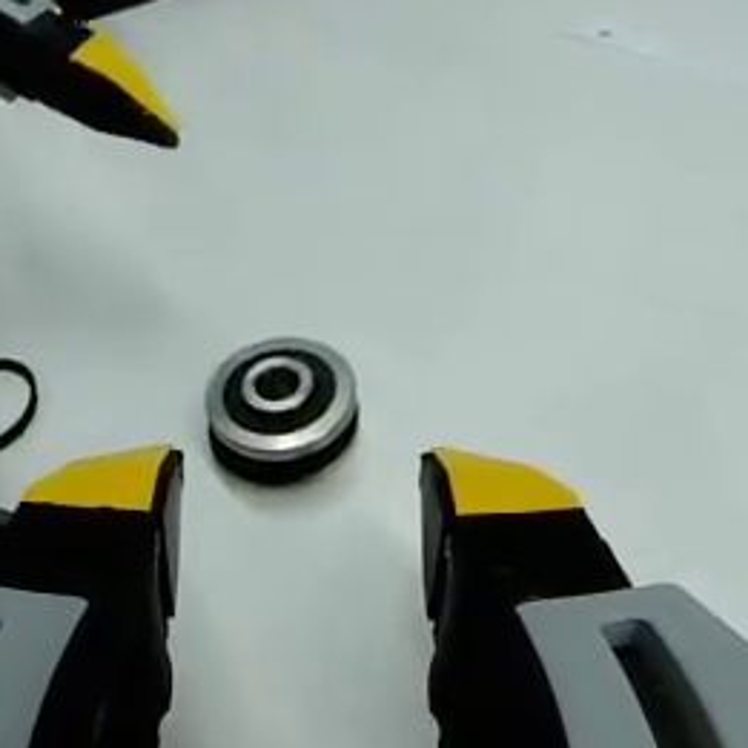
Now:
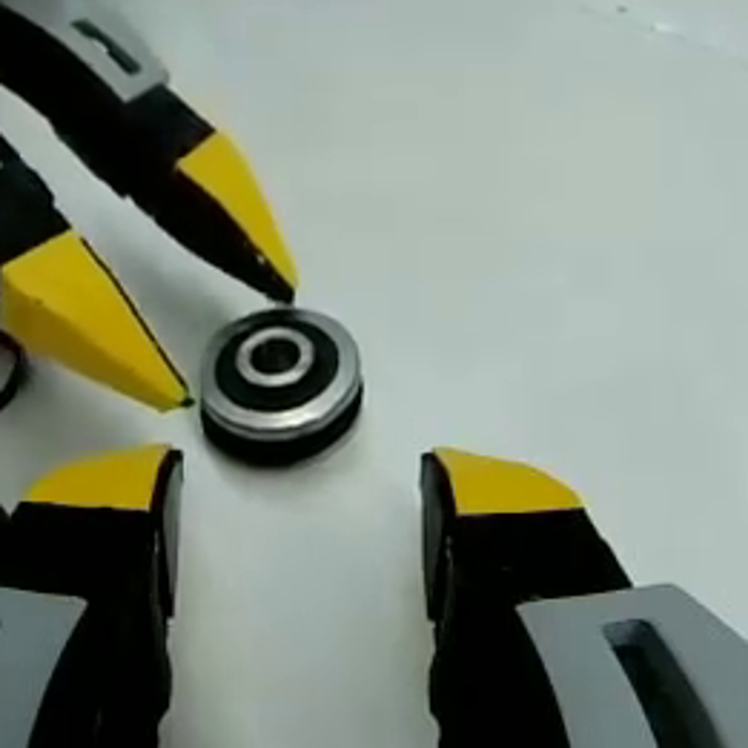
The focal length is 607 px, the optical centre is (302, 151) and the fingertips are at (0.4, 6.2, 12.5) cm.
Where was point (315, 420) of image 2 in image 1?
[315, 441]
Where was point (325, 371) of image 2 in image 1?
[323, 395]
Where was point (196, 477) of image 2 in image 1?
[198, 484]
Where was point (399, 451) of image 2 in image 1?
[395, 469]
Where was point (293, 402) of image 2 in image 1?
[295, 425]
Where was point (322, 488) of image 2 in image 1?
[322, 503]
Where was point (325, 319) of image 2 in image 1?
[323, 348]
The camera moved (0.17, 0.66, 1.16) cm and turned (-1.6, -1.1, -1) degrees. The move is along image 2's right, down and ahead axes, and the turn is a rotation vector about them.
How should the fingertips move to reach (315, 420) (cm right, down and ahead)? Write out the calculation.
Same point in image 1: (315, 441)
Lens distortion: too large to triangulate
Depth by eye: about 13.0 cm
Right of the camera: about 0.3 cm
Down from the camera: about 6.2 cm
Offset = (right, down, depth) - fingertips = (0.3, 6.2, 13.0) - (0.4, 6.2, 12.5) = (-0.1, 0.0, 0.5) cm
Between the fingers? yes
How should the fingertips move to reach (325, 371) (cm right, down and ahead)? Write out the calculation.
Same point in image 1: (323, 395)
Lens distortion: small
With the camera's turn undone = (323, 395) rotated by (1.6, 1.1, 1) degrees = (330, 376)
Disparity in x = 330 - 325 = 5 px, too small to triangulate
Depth by eye: about 14.0 cm
Right of the camera: about 0.6 cm
Down from the camera: about 5.3 cm
Offset = (right, down, depth) - fingertips = (0.6, 5.3, 14.0) - (0.4, 6.2, 12.5) = (0.2, -0.9, 1.5) cm
Between the fingers? maybe
